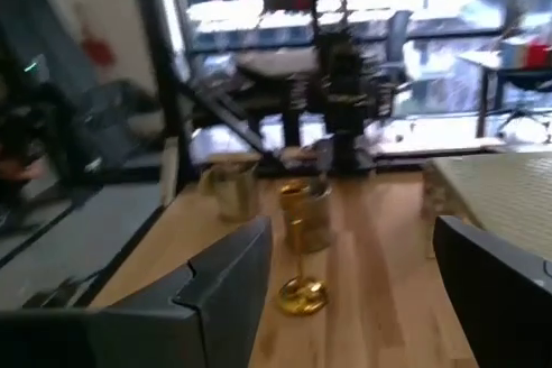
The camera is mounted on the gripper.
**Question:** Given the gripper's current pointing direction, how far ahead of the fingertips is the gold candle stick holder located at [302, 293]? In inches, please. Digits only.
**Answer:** 11.3

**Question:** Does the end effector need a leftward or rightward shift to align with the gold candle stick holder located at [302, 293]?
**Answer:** left

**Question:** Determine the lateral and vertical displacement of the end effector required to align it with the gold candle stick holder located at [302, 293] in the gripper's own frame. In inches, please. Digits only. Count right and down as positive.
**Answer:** -1.7, 10.4

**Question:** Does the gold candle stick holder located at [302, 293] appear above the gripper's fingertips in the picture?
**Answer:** no

